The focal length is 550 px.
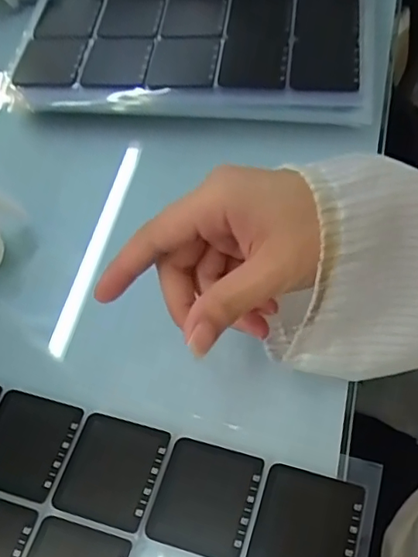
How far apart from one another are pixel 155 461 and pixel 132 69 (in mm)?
310

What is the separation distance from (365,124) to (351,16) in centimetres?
17.7

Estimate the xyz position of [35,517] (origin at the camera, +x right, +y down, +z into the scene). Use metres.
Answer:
(-0.091, 0.125, 0.275)

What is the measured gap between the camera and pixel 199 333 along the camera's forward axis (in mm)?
243

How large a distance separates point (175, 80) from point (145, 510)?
315mm

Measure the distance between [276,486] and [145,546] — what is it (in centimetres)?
7.3

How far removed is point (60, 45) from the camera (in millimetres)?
476

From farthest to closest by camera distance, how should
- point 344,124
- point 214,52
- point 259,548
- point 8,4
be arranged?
point 8,4, point 214,52, point 344,124, point 259,548

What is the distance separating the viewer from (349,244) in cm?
25.3

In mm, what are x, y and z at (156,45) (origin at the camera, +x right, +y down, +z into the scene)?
(-41, -181, 465)

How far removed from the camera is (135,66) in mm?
457

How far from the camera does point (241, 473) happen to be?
11.01 inches

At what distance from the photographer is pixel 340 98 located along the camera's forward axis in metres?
0.405

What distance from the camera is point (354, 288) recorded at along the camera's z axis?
265 millimetres

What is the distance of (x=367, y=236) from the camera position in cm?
25.5

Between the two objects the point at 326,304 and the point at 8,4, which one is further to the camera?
the point at 8,4

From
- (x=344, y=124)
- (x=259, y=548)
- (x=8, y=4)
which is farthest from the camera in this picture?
(x=8, y=4)

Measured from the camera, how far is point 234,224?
0.857ft

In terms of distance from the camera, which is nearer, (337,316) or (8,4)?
(337,316)

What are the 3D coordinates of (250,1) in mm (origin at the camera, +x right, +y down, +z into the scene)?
(40, -260, 565)

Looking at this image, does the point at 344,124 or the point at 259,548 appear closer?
the point at 259,548

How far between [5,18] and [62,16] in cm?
9.6

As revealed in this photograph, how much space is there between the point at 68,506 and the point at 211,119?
28.8 centimetres
